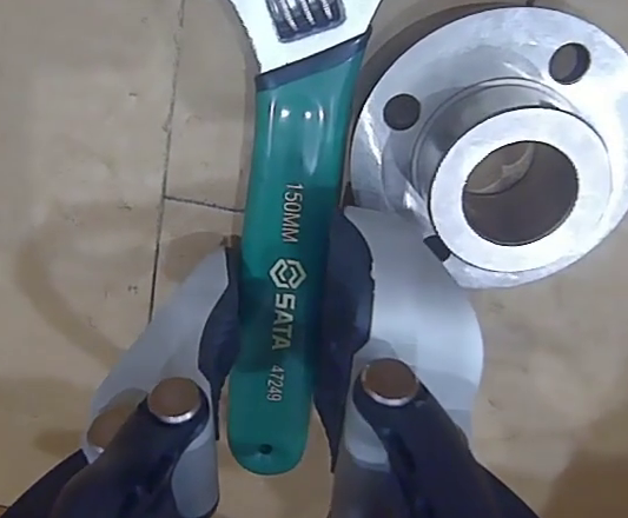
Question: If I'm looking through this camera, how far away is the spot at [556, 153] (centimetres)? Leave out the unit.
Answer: 11.6

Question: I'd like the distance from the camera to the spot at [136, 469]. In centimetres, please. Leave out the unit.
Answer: 7.6

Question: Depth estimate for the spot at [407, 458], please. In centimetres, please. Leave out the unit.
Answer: 8.0

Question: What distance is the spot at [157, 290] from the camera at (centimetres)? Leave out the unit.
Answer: 13.8

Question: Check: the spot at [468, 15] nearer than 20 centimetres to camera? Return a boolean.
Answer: true

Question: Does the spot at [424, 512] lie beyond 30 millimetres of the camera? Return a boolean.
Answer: true

